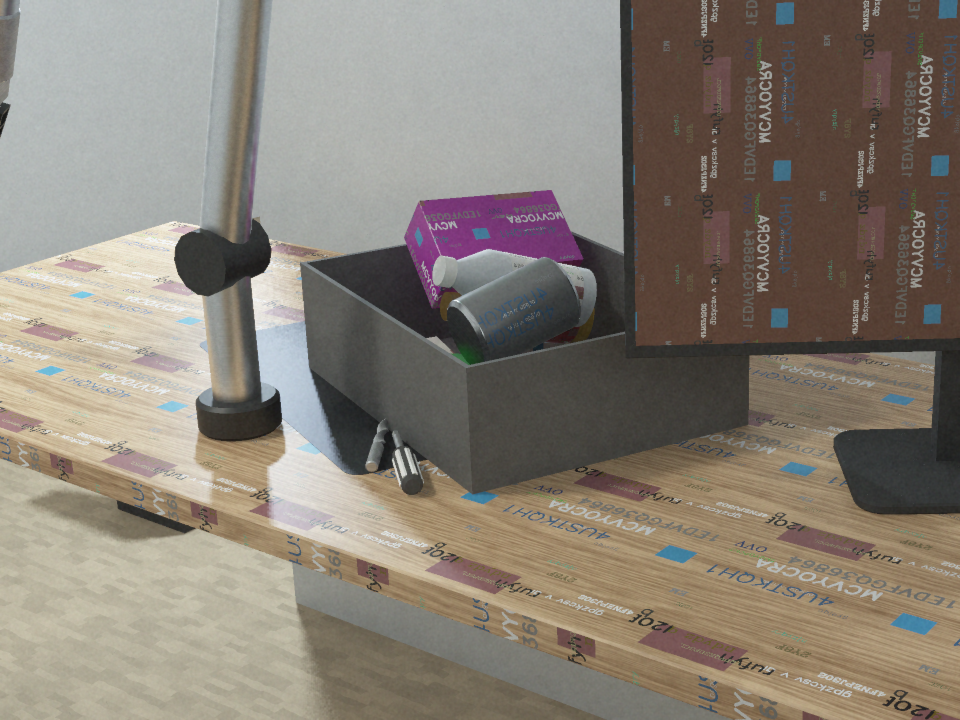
The range from the camera to the can at pixel (514, 312) is 4.9 ft.
Measured point to point, the can at pixel (514, 312) and the screwdriver at pixel (406, 467) are 0.6 ft apart.
Measured from the camera, the spot at (433, 319) is 6.0 ft away.
The distance from the camera to the spot at (393, 242) exceeds that to the spot at (519, 239) by 2.3 ft.
Between the spot at (397, 328) and the spot at (53, 12), the object deeper in the scene is the spot at (53, 12).
In camera coordinates, the screwdriver at pixel (406, 467) has a depth of 4.8 ft.
